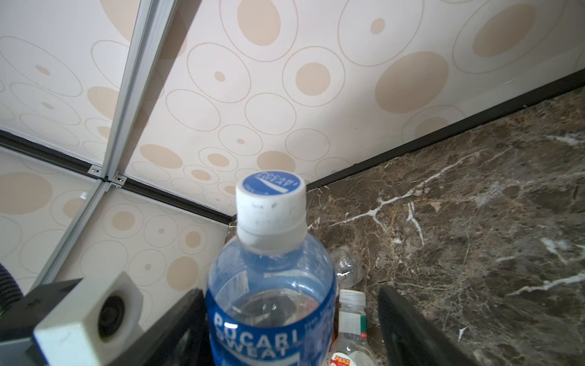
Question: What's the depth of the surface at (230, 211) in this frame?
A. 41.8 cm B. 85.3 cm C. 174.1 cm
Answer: B

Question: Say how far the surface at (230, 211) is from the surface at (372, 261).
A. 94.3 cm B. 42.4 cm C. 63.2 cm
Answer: C

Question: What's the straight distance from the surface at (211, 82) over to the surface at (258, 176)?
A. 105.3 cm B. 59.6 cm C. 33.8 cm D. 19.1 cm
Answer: C

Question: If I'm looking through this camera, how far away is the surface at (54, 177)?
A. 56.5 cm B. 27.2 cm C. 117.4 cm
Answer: A

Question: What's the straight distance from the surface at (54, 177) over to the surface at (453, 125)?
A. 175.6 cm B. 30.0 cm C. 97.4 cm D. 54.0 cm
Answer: C

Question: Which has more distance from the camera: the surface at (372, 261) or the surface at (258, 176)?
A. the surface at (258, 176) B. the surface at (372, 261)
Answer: B

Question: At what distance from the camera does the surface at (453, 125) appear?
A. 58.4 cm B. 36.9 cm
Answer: B

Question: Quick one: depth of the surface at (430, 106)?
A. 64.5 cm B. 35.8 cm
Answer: B

